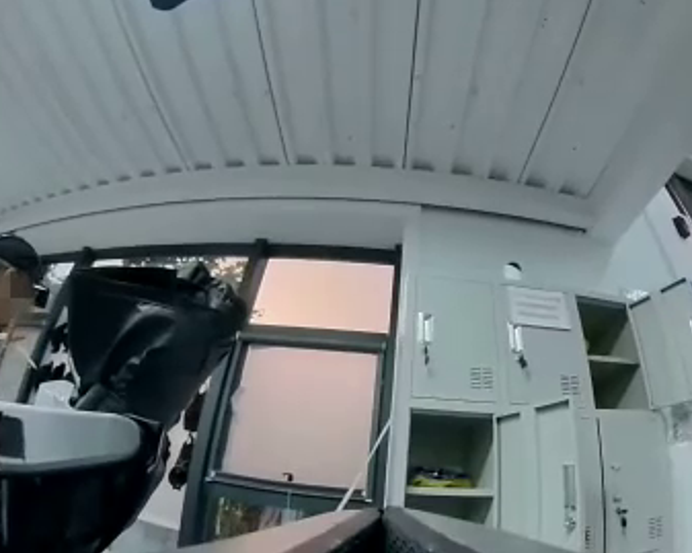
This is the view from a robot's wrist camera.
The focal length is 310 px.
### How much farther into the scene does pixel (x=337, y=171) lie than the umbrella at pixel (x=132, y=348)?
A: 3.5 metres
B: 1.8 metres
B

### How far does the grey lockers at pixel (x=545, y=432) lie from the point of view of this shot?
A: 0.6 metres
B: 0.3 metres
A

### What's the camera's distance to pixel (x=302, y=373)?
A: 0.8 metres
B: 0.4 metres
C: 1.6 metres
D: 0.2 metres
C

### Let me know the depth of pixel (x=594, y=163).
A: 2.9 metres
B: 0.9 metres
C: 1.6 metres
C

